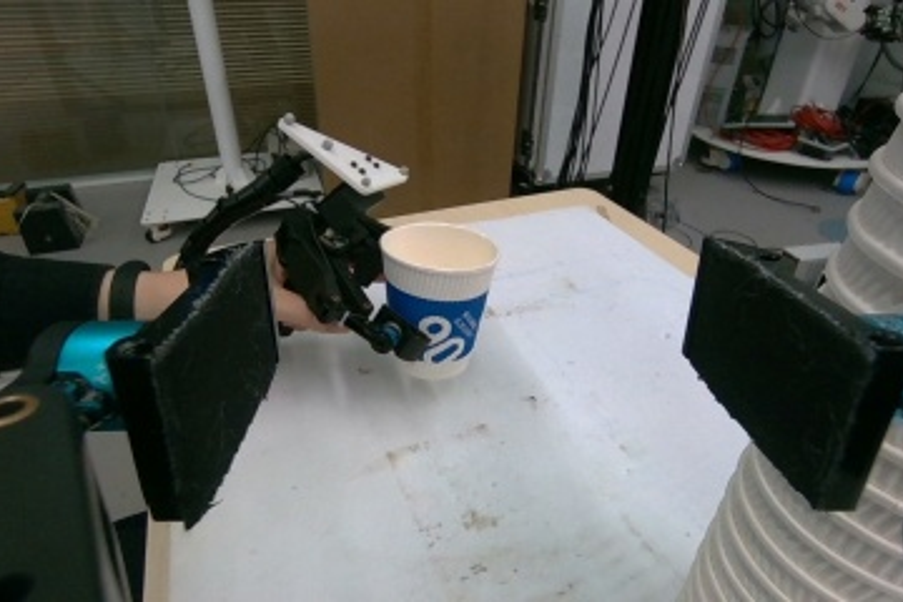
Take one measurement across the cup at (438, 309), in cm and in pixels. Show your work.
Real size ≈ 11.0 cm
Opposite edges: (438, 224), (438, 377)
Apparent size = 377 − 224 = 153 px
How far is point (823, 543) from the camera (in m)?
0.16
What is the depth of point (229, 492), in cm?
35.0
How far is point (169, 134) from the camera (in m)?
2.42
